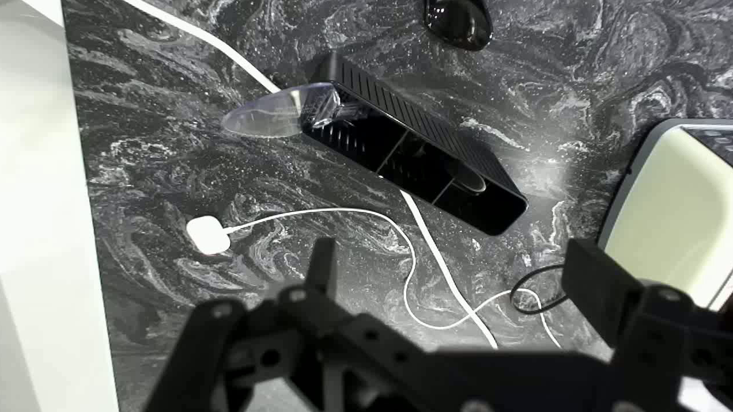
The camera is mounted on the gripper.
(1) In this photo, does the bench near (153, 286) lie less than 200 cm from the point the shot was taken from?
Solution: Yes.
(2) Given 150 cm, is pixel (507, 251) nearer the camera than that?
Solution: Yes.
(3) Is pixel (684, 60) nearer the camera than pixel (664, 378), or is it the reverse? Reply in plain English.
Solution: Pixel (664, 378), it seems.
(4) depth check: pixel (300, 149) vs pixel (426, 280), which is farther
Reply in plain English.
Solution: Pixel (426, 280) is farther.
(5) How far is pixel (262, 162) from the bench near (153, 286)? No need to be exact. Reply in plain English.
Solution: Close to 30 cm.
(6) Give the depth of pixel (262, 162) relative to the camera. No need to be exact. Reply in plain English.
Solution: It's about 55 cm away.
